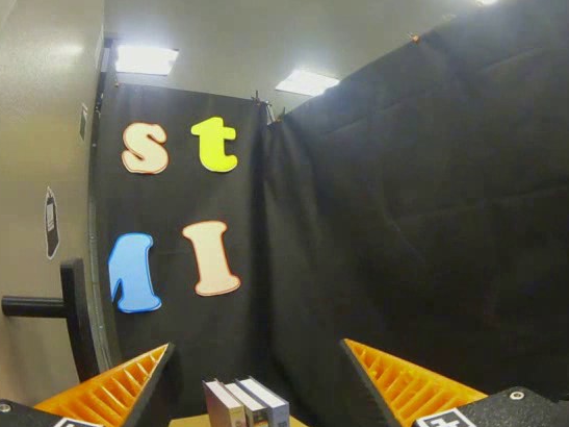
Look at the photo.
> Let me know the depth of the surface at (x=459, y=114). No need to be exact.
714 millimeters.
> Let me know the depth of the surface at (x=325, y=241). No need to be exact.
1152 millimeters.
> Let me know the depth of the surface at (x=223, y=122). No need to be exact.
1438 millimeters.
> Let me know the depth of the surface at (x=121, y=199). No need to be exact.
1136 millimeters.
